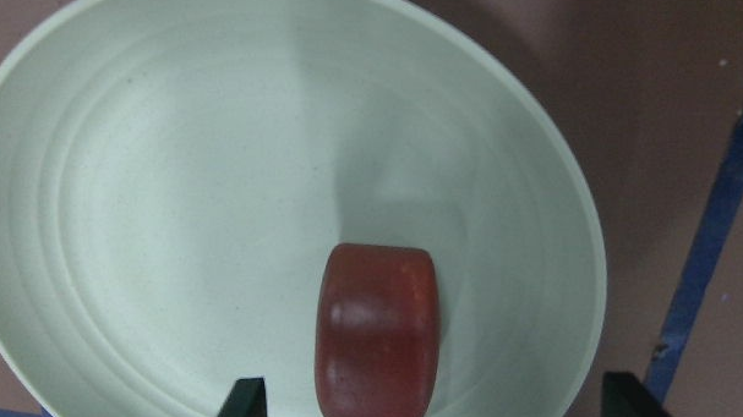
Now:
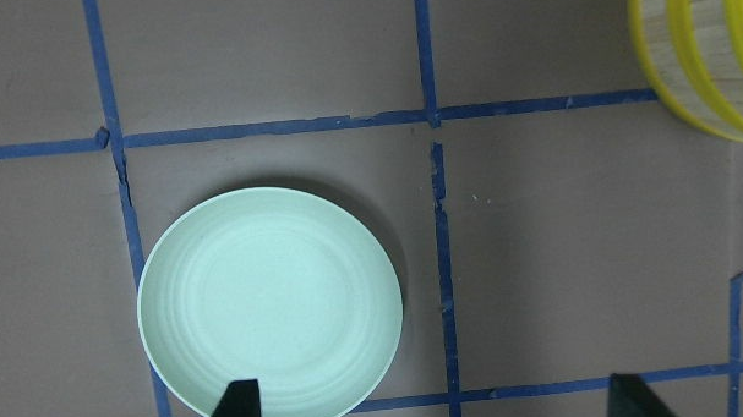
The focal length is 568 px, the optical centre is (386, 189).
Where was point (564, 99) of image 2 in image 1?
out of view
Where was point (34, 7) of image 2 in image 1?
out of view
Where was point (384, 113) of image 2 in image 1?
out of view
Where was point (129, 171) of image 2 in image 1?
out of view
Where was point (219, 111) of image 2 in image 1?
out of view
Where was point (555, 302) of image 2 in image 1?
out of view
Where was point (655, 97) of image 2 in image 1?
out of view
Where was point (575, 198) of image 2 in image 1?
out of view
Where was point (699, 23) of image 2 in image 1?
out of view
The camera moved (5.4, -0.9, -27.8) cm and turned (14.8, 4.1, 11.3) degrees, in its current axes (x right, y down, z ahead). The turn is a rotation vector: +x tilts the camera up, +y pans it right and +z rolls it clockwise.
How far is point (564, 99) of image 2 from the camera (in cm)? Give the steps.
Same point in image 1: out of view, so can't triangulate
Depth ≈ 44.1 cm
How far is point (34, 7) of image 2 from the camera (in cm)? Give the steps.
Same point in image 1: out of view, so can't triangulate
Depth ≈ 41.4 cm
